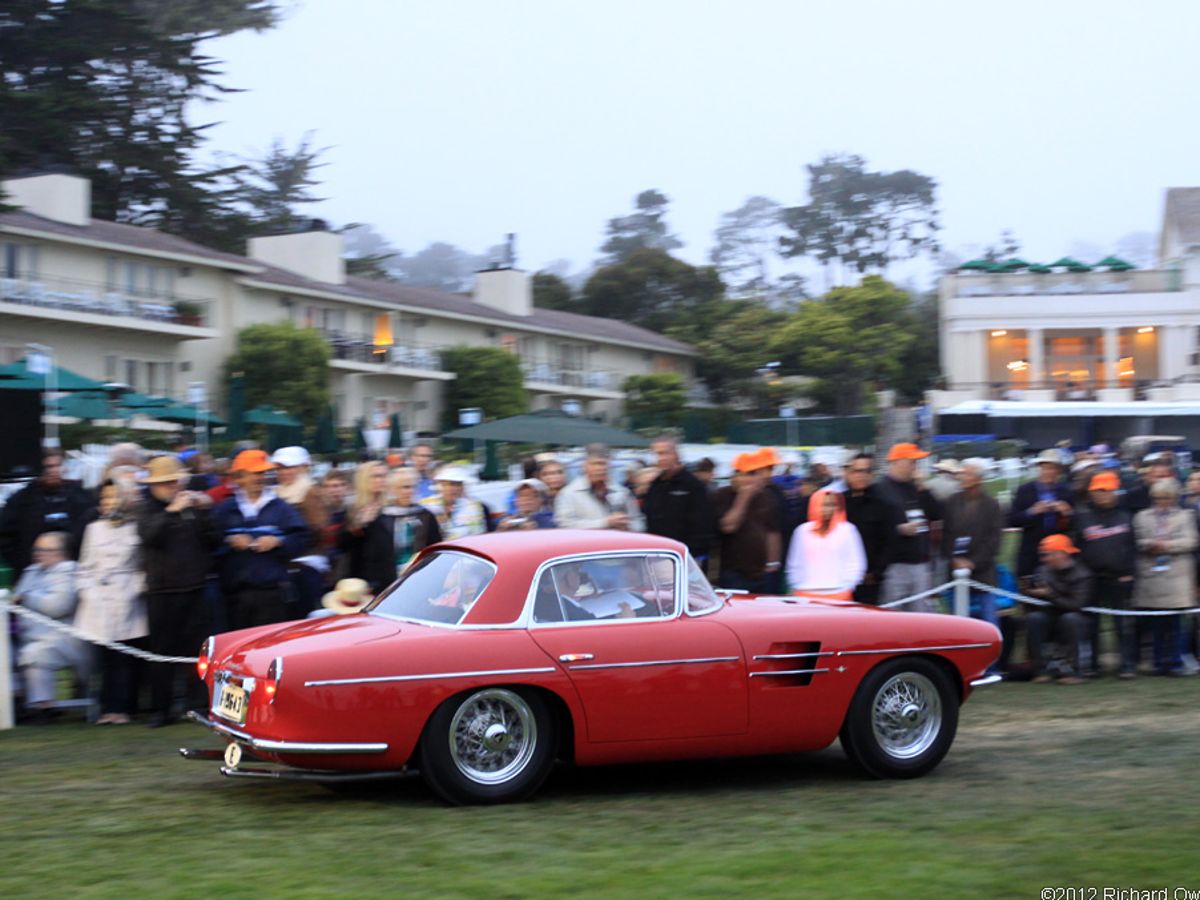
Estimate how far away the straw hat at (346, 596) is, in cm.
843.0
